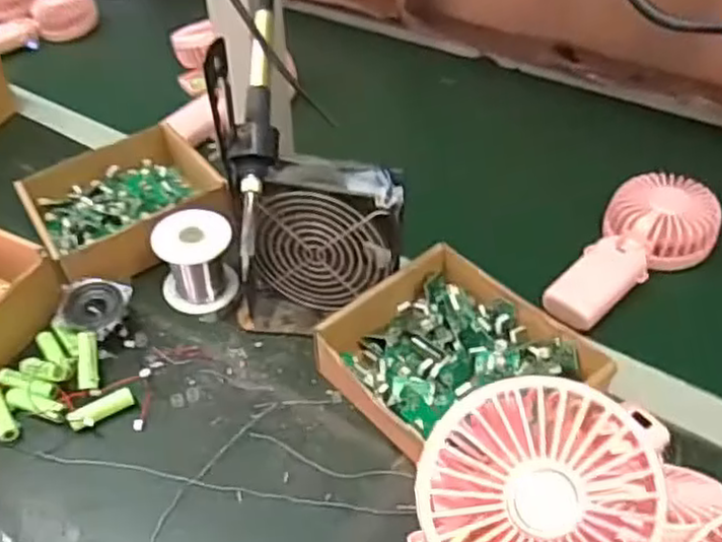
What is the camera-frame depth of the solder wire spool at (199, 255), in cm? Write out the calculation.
Edges: (194, 208), (194, 315)
Physical size across the line of sight ≈ 9.2 cm
Size in the image = 315 - 208 = 107 px
Focal length ≈ 700 px
Depth = focal length · physical size / size in the image = 700 · 9.2 / 107 = 60.2 cm
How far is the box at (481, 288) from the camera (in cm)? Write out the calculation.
Edges: (315, 332), (614, 373)
Physical size across the line of sight ≈ 22.4 cm
Size in the image = √((614 - 315)² + (373 - 332)²) = 302 px
Depth = focal length · physical size / size in the image = 700 · 22.4 / 302 = 51.9 cm
